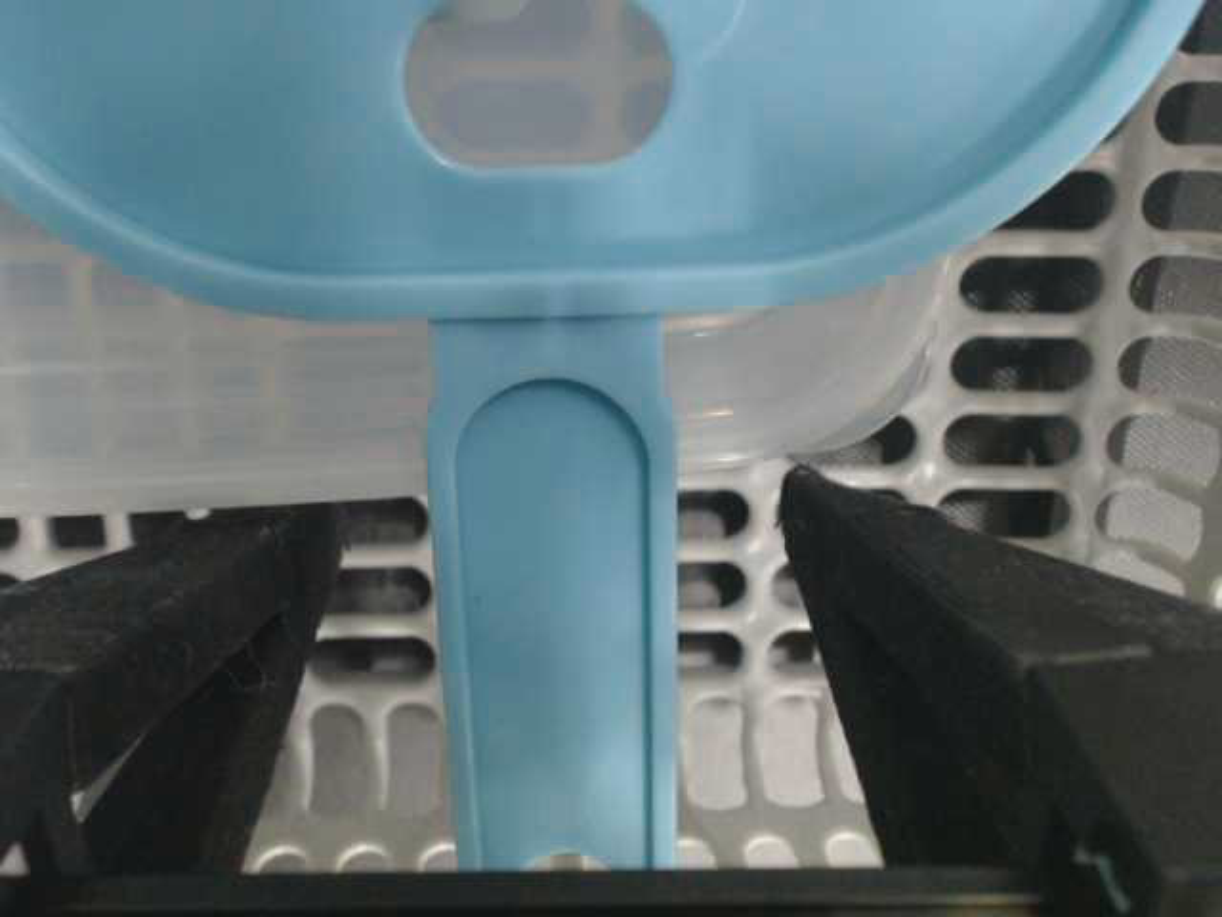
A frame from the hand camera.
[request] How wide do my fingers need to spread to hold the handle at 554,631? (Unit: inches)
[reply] 1.0 inches.
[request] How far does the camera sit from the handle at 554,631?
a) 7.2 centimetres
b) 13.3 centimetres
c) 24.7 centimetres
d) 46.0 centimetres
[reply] b
